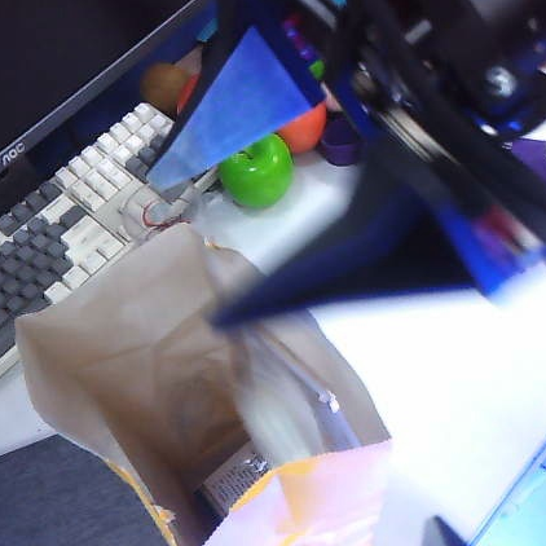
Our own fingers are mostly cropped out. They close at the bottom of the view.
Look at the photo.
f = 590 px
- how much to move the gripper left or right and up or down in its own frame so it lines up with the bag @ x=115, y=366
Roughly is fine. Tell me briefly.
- Go 73 millimetres to the left and 126 millimetres down.
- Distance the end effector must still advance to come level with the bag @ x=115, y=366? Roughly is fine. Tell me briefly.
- Looks like 212 millimetres.
